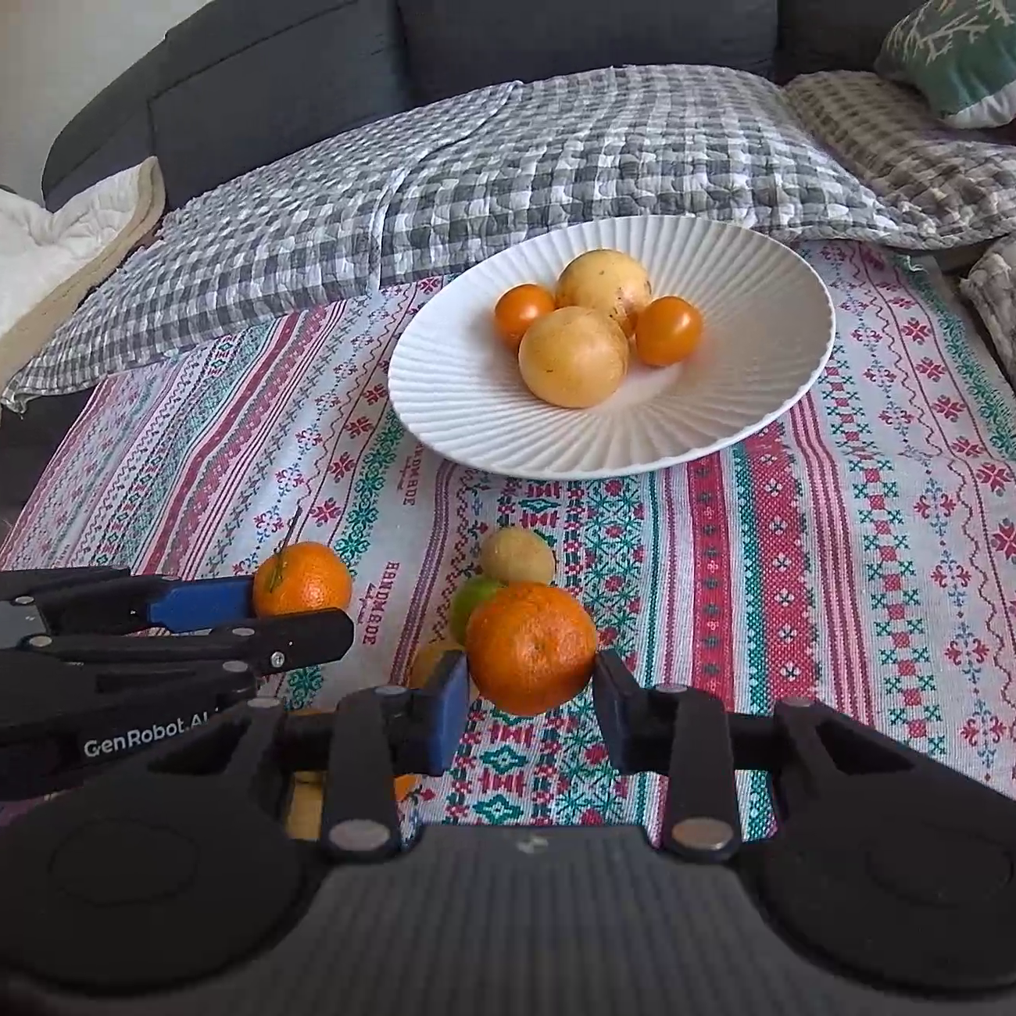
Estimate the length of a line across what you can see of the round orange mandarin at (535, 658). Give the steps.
Physical size ≈ 3.2 cm
Opposite edges: (515, 584), (549, 710)
Size in the image = √((549 − 515)² + (710 − 584)²) = 131 px
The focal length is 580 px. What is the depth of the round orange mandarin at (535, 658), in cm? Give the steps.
Depth = focal length × physical size / size in the image = 580 × 3.2 / 131 = 14.2 cm
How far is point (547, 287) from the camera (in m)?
0.314
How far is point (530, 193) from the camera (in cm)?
35.8
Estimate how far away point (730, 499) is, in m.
0.215
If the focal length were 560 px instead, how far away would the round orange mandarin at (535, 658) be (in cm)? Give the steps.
Depth = focal length × physical size / size in the image = 560 × 3.2 / 131 = 13.7 cm
